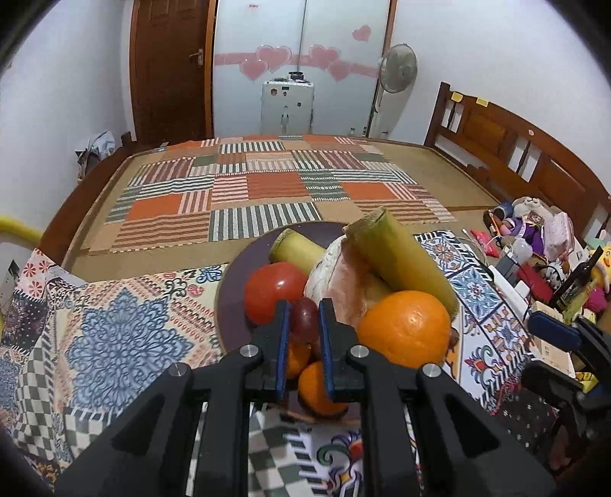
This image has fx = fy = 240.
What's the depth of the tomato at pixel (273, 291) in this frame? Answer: 14.8 centimeters
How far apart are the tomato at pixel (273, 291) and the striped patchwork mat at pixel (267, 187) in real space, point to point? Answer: 60.3 centimeters
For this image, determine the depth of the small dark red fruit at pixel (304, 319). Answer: 11.3 centimeters
